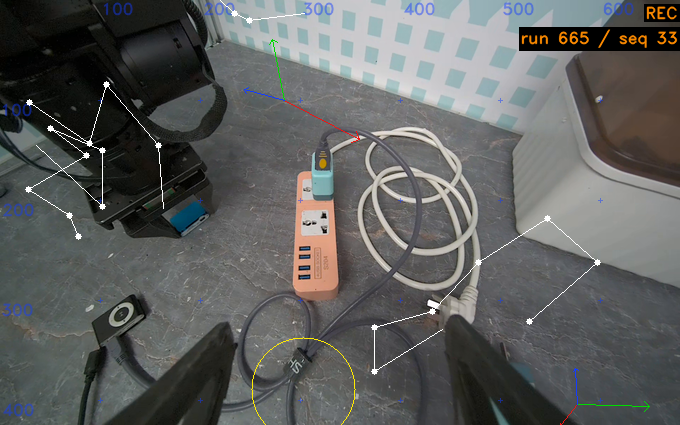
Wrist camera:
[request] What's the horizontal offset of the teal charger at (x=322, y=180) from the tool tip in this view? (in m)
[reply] 0.016 meters left
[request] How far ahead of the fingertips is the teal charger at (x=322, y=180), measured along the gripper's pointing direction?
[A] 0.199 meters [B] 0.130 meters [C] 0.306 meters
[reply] A
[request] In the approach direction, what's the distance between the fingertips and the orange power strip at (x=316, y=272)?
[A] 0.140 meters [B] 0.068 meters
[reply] A
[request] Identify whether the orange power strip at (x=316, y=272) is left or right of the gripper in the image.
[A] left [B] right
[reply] A
